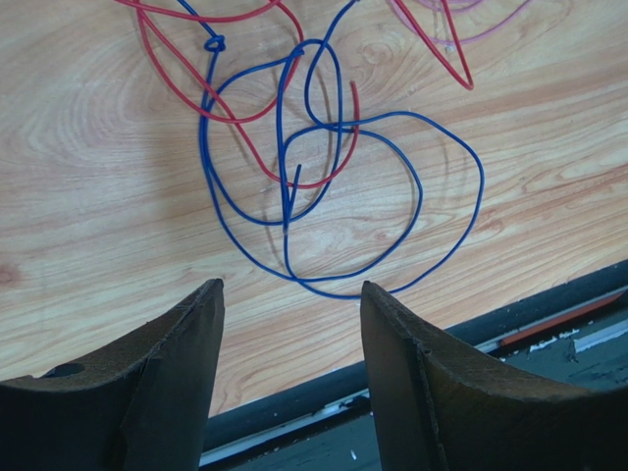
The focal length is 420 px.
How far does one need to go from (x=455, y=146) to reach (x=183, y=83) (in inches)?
5.64

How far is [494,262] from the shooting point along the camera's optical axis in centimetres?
26.3

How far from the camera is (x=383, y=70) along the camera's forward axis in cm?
20.7

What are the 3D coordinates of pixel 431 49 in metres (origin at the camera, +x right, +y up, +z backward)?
(0.057, 0.092, -0.211)

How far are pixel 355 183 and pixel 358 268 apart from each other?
0.048 metres

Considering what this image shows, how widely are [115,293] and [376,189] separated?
14.2 cm

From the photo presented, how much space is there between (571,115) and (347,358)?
0.625ft

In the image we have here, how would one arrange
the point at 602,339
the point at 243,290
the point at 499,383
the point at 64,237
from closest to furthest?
the point at 499,383, the point at 64,237, the point at 243,290, the point at 602,339

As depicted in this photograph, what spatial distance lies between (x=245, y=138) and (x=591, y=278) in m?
0.252

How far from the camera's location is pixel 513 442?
0.167ft

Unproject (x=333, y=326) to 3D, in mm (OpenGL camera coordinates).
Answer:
(11, -52, -243)

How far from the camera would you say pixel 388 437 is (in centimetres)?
10.2

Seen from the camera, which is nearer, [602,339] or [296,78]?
[296,78]

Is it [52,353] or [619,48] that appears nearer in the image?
[52,353]

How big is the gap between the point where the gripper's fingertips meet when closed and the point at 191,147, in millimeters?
88

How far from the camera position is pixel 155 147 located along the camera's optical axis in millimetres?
187

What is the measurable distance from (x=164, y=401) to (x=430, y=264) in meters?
0.197

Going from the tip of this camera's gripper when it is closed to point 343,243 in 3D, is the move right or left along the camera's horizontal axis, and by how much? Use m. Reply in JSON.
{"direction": "right", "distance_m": 0.024}

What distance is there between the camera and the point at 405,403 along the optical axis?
0.284 feet

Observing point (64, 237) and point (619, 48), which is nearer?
point (64, 237)

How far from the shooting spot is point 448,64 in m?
0.216

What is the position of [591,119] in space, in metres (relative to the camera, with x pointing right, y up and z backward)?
(0.161, 0.068, -0.252)

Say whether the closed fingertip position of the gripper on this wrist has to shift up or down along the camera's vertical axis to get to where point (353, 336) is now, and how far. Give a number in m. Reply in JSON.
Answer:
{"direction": "down", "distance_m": 0.039}

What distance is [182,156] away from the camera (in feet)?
0.628

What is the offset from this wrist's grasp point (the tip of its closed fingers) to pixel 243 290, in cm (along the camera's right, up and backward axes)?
(-2.9, -0.9, -7.1)

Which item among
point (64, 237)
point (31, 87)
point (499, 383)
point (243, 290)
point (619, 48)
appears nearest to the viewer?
point (499, 383)

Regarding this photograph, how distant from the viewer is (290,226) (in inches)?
8.55
